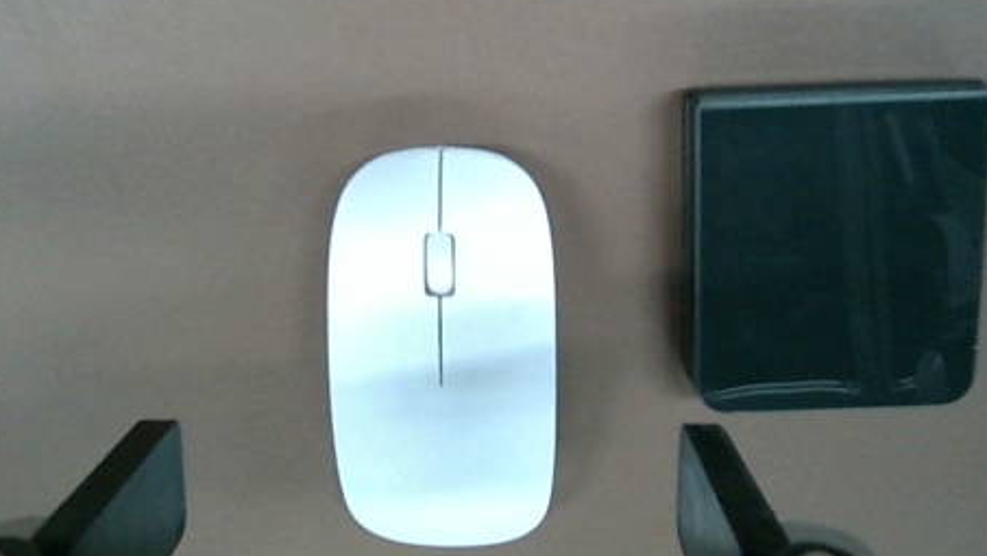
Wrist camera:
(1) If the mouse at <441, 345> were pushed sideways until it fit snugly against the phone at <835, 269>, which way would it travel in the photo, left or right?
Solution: right
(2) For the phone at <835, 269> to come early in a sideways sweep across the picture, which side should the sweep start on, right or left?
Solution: right
